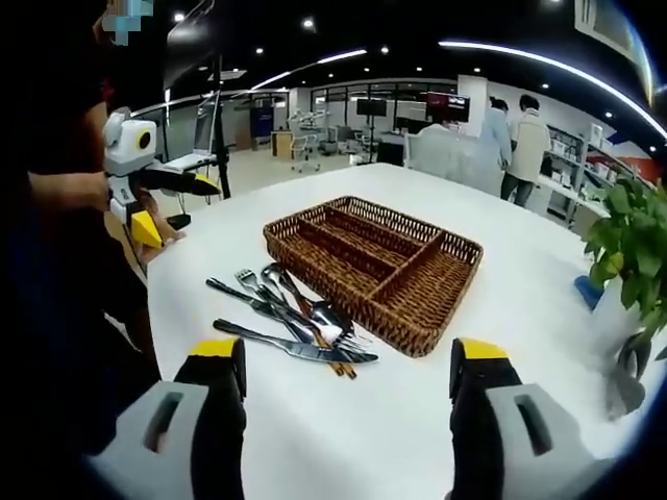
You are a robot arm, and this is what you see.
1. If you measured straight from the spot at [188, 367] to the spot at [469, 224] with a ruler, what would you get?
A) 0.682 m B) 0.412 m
A) 0.682 m
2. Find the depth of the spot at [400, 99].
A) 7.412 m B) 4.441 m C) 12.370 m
B) 4.441 m
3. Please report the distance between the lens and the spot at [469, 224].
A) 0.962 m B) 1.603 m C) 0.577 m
C) 0.577 m
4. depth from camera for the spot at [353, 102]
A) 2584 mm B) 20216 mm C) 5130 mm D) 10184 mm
C) 5130 mm
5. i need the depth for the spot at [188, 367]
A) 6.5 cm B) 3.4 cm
A) 6.5 cm
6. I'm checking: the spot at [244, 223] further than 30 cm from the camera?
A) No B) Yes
B) Yes
